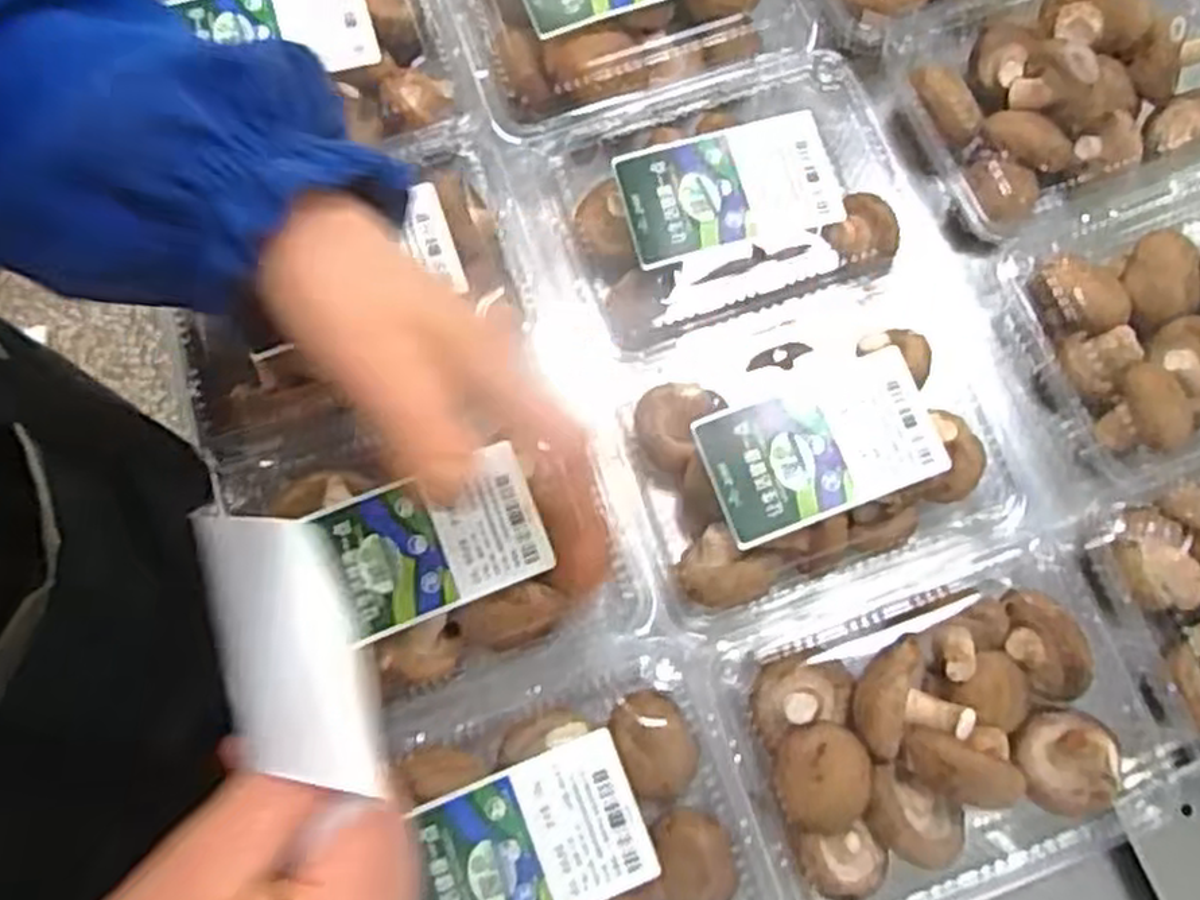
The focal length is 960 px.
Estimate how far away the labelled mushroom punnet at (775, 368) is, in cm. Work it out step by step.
Opposite edges: (640, 502), (1005, 386)
True span ~ 17.8 cm
Span in pixels = sqrt((1005 - 640)**2 + (502 - 386)**2) = 383 px
Distance = focal length * true span / span in pixels = 960 * 17.8 / 383 = 44.6 cm
